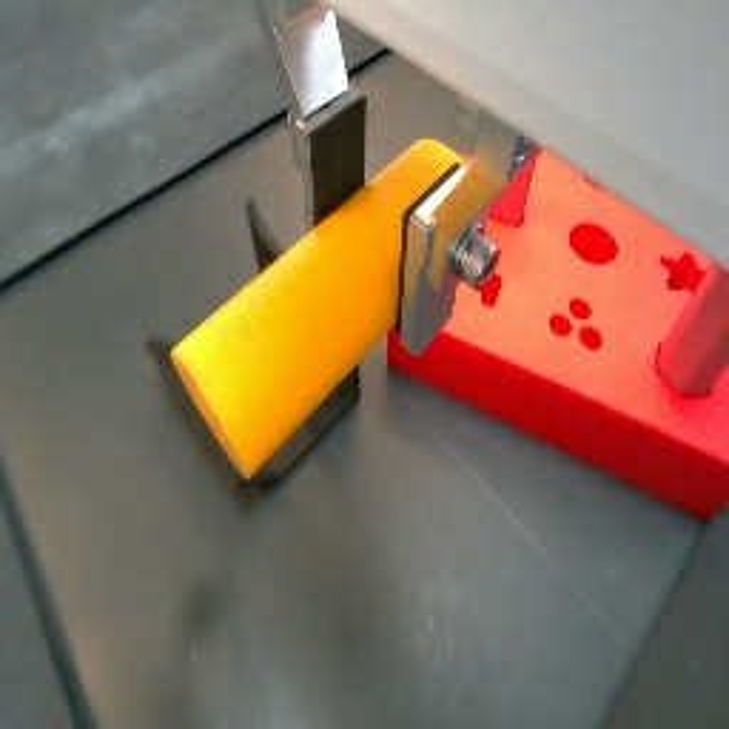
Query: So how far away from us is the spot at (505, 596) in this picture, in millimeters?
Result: 269 millimeters
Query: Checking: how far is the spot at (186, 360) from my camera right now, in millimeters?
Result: 122 millimeters
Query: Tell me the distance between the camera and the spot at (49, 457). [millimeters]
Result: 324 millimeters
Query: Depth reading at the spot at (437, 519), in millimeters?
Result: 293 millimeters
